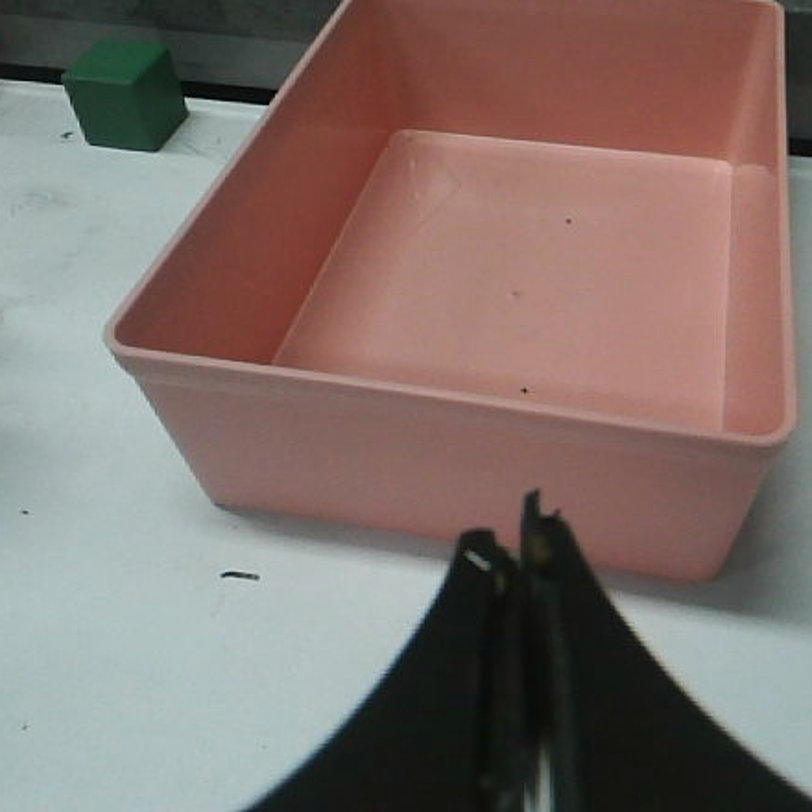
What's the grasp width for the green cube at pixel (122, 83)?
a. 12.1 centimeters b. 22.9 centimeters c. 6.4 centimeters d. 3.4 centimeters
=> c. 6.4 centimeters
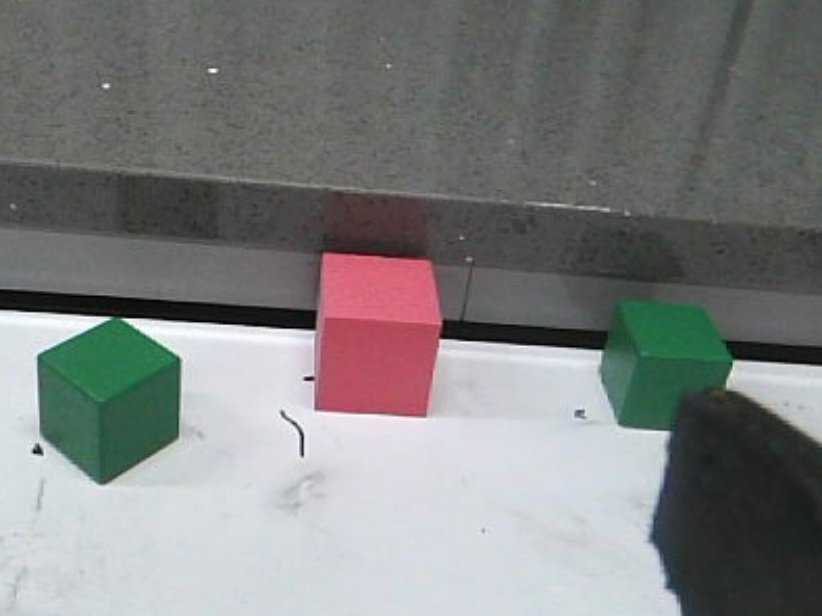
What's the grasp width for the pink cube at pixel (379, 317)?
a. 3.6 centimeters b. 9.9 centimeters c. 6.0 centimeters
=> c. 6.0 centimeters
